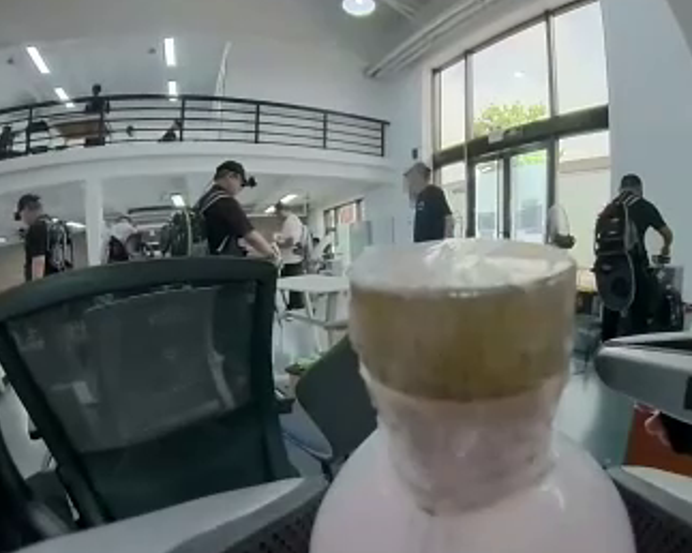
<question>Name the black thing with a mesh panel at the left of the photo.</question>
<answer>It is the backrest of an office chair.</answer>
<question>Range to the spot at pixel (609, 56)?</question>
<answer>2.49 m</answer>
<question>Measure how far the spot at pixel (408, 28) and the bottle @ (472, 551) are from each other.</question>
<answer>6.80 m</answer>
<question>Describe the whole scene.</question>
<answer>A pale container with a tan band around its top stands close to the camera, with a dark mesh chair to its left. Behind it, several people in dark shirts, some wearing backpacks and caps, are standing around a bright, high-ceilinged room. There is a railed upper level at the back and tall windows on the right.</answer>
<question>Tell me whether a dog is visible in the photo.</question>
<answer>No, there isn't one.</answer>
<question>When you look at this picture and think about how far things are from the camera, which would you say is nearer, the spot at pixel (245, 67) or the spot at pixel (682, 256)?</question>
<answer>The spot at pixel (682, 256)</answer>
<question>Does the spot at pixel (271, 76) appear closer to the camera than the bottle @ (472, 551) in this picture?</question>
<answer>No</answer>
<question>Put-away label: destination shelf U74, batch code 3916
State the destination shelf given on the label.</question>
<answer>Shelf U74</answer>
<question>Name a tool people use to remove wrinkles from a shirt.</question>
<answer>A clothes iron</answer>
